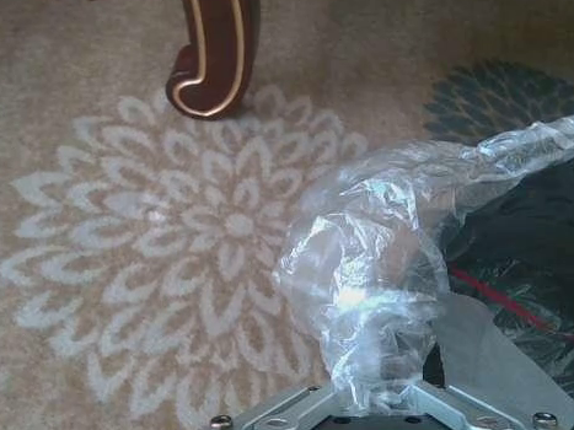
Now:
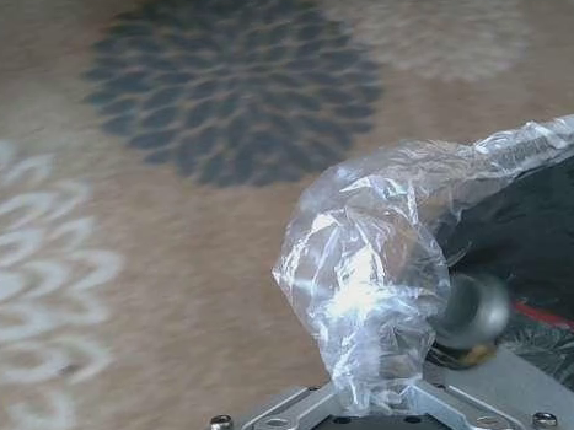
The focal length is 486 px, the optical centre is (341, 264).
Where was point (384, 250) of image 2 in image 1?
moved
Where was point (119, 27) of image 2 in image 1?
[455, 77]
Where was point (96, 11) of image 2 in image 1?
[440, 58]
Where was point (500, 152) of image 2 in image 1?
moved
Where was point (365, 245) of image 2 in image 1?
moved
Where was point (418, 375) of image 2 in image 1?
moved
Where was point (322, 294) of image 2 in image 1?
moved
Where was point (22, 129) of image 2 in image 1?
[376, 131]
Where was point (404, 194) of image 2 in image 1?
moved
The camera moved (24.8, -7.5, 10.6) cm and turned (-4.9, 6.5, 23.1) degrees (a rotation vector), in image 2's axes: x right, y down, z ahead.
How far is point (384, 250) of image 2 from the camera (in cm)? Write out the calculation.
Same point in image 1: it moved, so can't triangulate
Depth ≈ 14.9 cm
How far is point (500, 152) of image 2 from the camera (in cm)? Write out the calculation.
Same point in image 1: it moved, so can't triangulate
Depth ≈ 16.9 cm
